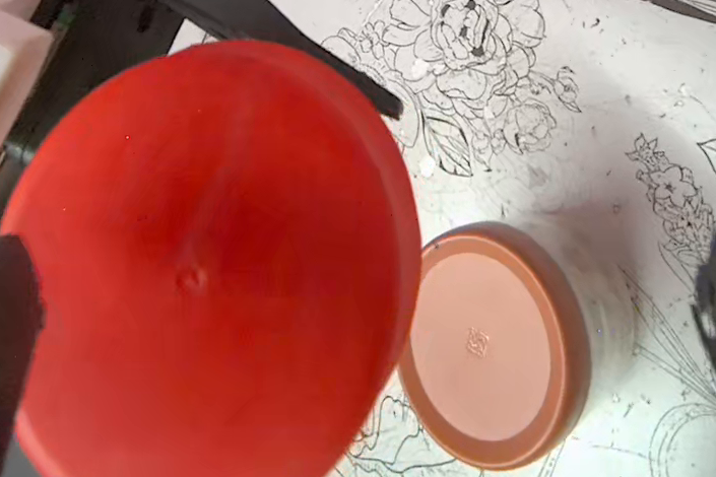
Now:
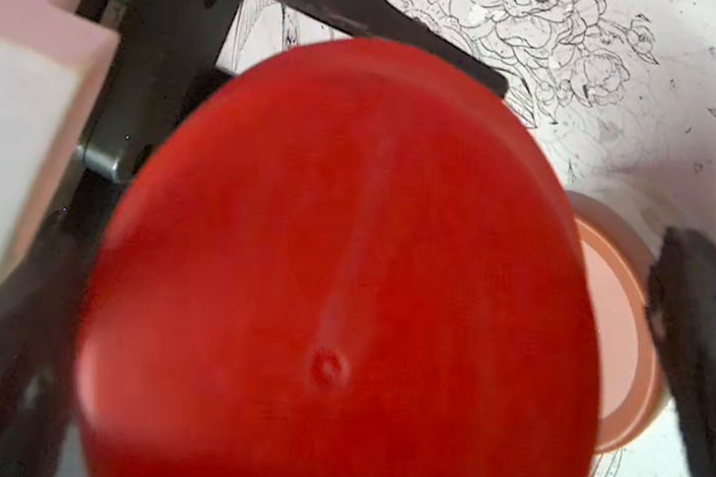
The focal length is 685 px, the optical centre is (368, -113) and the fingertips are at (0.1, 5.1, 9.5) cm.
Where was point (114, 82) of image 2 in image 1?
[49, 83]
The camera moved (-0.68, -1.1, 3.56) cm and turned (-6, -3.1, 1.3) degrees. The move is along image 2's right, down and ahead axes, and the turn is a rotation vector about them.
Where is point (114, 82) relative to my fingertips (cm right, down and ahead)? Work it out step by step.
Match in image 1: (49, 83)
Lens distortion: small
Without the rotation = (49, 83) rotated by (6, 3.1, -1.3) degrees = (104, 10)
Parallax in y = 10 − 82 = -72 px
Pixels from centre = 10 − (-113) = 123 px
Depth = (focal length × move down − pixels from centre × move ahead) ÷ parallax = (685 × (-1.1) − 123 × 3.56) ÷ (-72) = (-753.5 − 437.88) ÷ (-72) = -1191.38 ÷ (-72) = 16.5 cm
Right of the camera ≈ -6.1 cm
Down from the camera ≈ 4.4 cm
Offset = (right, down, depth) − fingertips = (-6.1, 4.4, 16.5) − (0.1, 5.1, 9.5) = (-6.2, -0.7, 7.0) cm
Between the fingers? no
